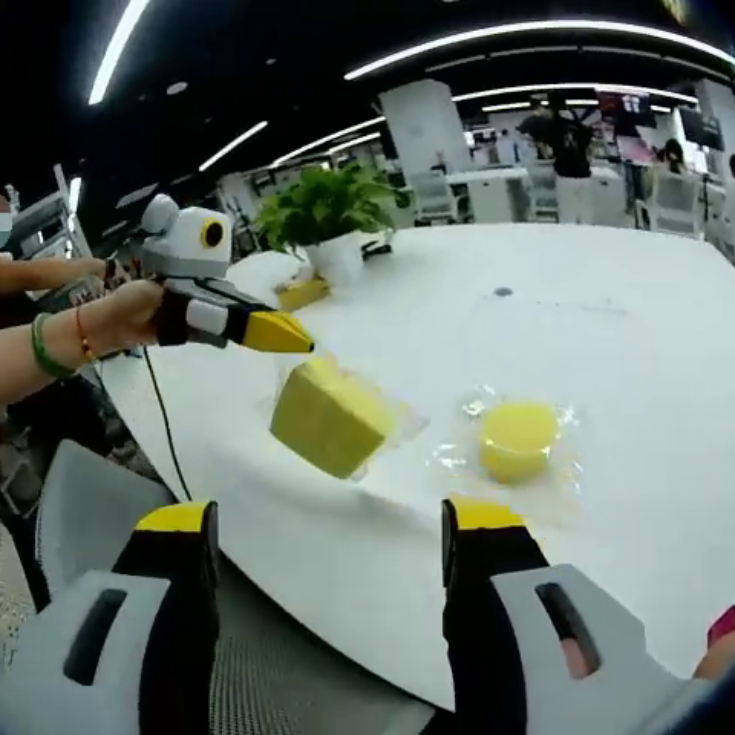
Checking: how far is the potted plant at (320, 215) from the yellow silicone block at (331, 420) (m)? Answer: Around 0.582 m.
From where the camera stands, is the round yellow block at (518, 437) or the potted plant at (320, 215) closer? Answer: The round yellow block.
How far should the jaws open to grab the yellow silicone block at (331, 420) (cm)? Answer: Around 8.2 cm.
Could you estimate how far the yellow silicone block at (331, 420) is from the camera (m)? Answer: Around 0.235 m.
